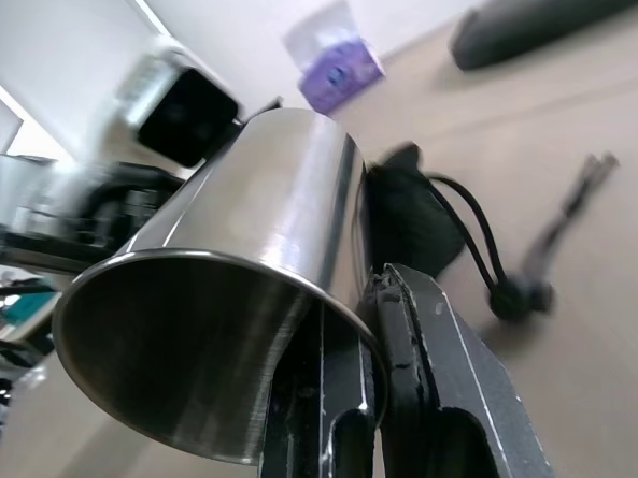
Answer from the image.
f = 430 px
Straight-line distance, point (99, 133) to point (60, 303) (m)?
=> 0.132
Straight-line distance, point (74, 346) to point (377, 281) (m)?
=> 0.057
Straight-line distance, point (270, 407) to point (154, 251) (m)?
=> 0.030
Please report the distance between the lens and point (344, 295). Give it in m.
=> 0.069
